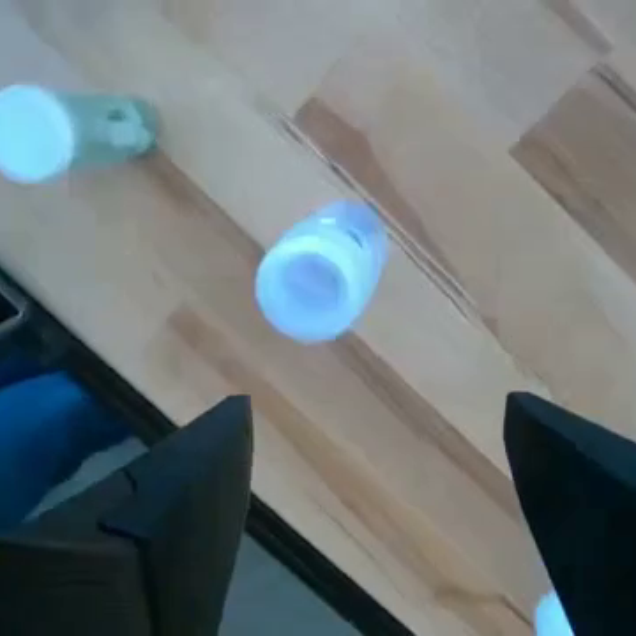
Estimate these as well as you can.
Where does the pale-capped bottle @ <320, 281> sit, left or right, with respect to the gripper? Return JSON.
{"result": "left"}
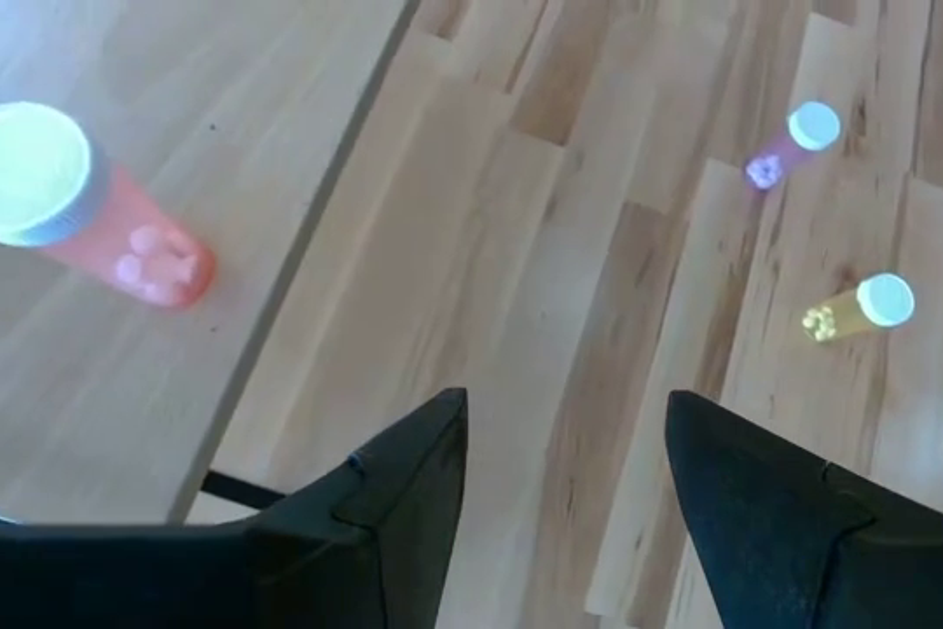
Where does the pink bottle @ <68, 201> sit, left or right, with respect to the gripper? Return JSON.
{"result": "left"}
